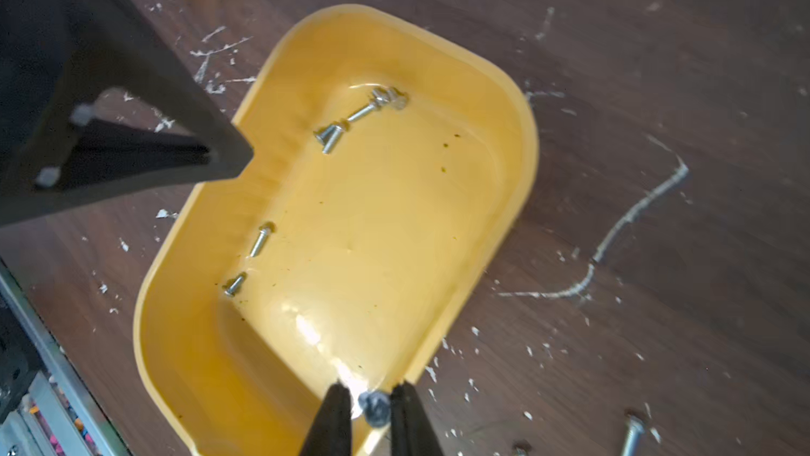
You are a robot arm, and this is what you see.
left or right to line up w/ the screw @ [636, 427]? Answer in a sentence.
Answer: Relative to my fingers, the screw @ [636, 427] is on my right.
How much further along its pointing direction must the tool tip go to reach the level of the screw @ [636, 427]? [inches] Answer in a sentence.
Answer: Only counting the approach direction, the screw @ [636, 427] is forward of the fingertip plane by 2.3 inches.
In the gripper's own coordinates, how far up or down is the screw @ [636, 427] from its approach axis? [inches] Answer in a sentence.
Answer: Measured in the wrist cam image, the screw @ [636, 427]'s vertical distance from the end effector's aim line is 3.6 inches down.
